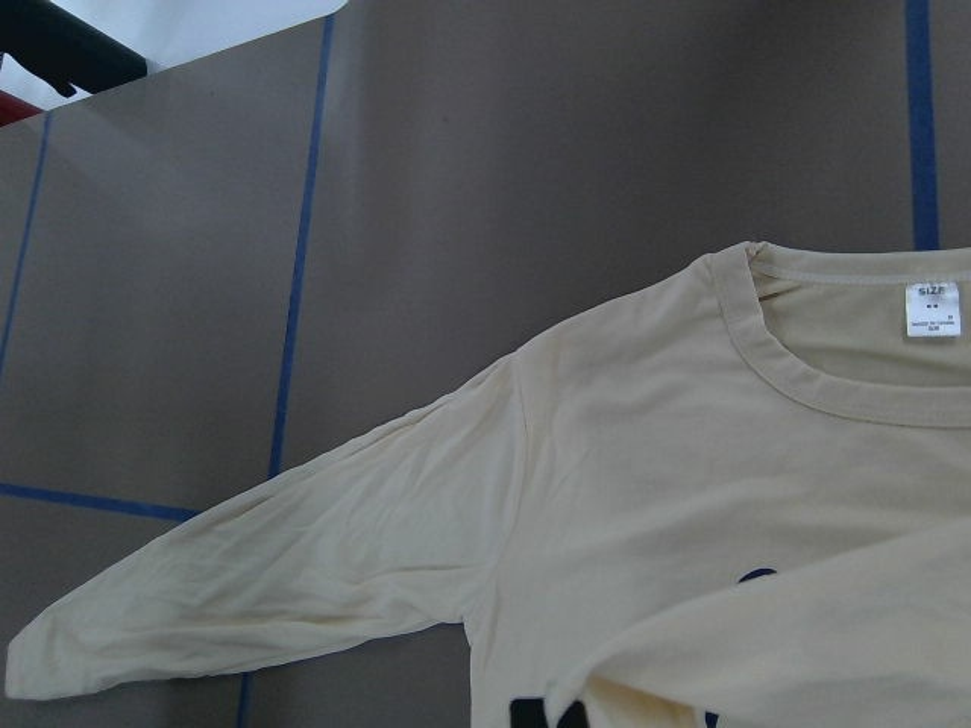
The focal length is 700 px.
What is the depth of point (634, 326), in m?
0.39
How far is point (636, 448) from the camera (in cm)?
37.2
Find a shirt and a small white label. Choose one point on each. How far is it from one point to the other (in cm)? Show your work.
Shirt: pixel (686, 514), depth ≈ 35.2 cm
Small white label: pixel (932, 302), depth ≈ 31.6 cm
Gap across the image ≈ 14.5 cm
Depth gap = 35.2 - 31.6 = 3.6 cm
Straight-line distance = sqrt(gap across the image^2 + depth gap^2) = sqrt(14.5^2 + 3.6^2) = 14.9 cm
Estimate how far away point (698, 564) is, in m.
0.34
